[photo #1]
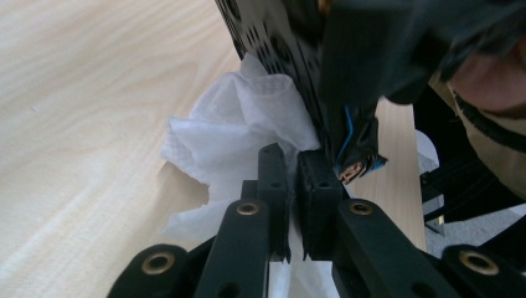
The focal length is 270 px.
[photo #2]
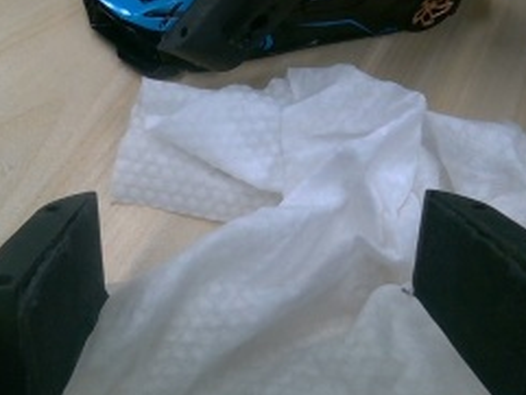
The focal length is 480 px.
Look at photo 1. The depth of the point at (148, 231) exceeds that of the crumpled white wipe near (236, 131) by 3.5 cm.
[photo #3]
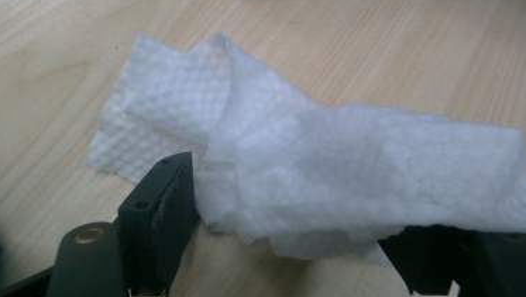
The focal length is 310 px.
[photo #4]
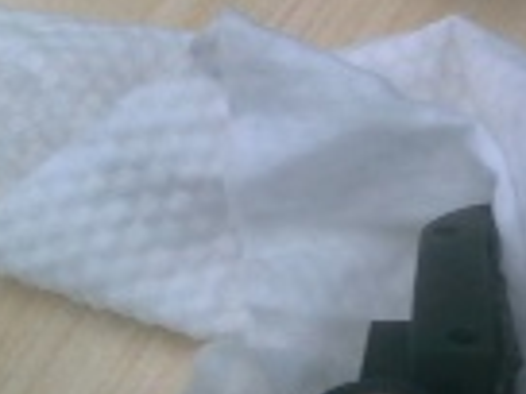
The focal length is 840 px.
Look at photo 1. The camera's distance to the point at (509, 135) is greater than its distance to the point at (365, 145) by 5.9 cm.
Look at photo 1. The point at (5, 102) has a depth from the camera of 14.1 cm.
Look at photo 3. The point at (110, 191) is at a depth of 10.4 cm.
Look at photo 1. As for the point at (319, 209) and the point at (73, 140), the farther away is the point at (73, 140).
